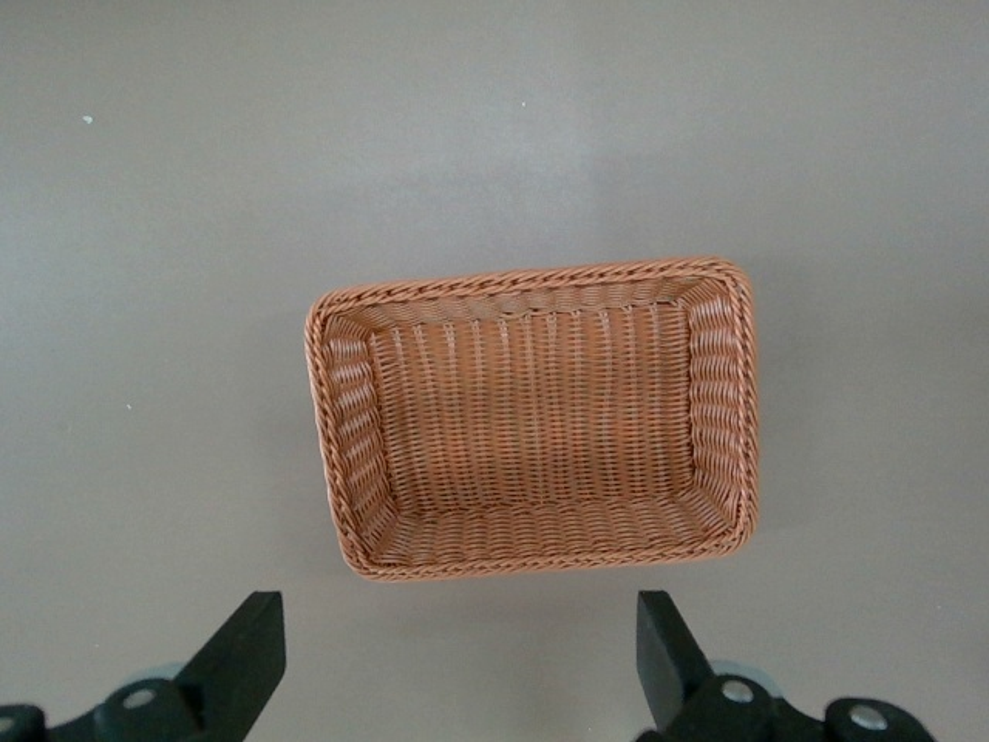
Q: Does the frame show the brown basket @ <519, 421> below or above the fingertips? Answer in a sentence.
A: The brown basket @ <519, 421> appears above the fingertips in the frame.
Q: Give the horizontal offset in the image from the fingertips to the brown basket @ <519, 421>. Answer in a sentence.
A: With respect to the gripper tips, the lateral displacement of the brown basket @ <519, 421> is 1.1 inches right.
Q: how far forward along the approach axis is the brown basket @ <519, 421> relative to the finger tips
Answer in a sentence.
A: Measured along the approach axis, the fingertips are short of the brown basket @ <519, 421> by 14.3 inches.
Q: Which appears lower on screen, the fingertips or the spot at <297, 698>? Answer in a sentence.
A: The spot at <297, 698> is lower in the image.
